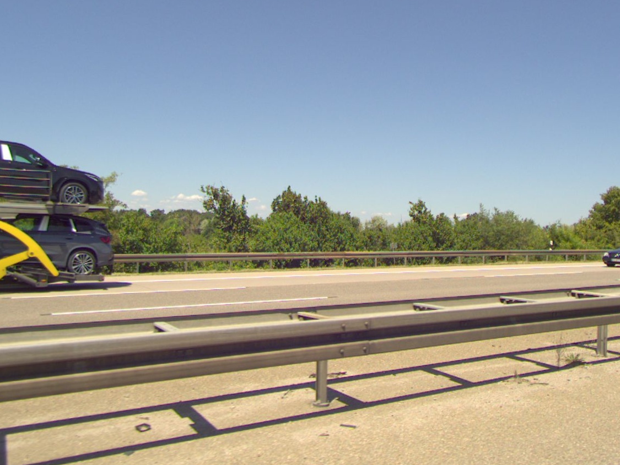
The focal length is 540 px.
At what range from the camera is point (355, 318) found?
14.1 feet

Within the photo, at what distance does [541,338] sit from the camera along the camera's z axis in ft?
24.2

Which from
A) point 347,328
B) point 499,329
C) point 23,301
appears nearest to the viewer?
point 347,328

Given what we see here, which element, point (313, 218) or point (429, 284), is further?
point (313, 218)

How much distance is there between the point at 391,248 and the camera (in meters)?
28.1

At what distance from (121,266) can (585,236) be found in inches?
1521

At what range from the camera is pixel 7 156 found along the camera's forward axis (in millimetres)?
13867

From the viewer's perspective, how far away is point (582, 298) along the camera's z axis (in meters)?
5.81

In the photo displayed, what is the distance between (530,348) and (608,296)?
109cm

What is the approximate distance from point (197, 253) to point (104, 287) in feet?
28.3

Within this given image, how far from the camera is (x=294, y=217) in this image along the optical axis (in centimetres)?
2750

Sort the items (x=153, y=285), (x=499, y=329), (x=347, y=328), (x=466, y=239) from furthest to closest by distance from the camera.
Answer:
(x=466, y=239) → (x=153, y=285) → (x=499, y=329) → (x=347, y=328)

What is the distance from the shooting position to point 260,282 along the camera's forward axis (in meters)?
15.3

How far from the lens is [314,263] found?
25.4m

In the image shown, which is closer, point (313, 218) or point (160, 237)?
point (160, 237)

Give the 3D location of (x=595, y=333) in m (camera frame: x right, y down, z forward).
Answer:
(3.48, 1.18, 6.73)

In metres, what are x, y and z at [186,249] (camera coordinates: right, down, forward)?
(-5.12, 0.67, 22.35)

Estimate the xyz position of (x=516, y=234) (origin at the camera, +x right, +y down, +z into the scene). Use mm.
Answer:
(14166, 151, 37644)

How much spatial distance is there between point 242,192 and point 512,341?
69.7 ft

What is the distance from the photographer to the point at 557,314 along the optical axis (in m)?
5.65

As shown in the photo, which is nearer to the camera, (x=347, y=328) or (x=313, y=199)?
(x=347, y=328)

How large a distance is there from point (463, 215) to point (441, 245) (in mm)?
4965

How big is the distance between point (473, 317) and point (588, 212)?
5373cm
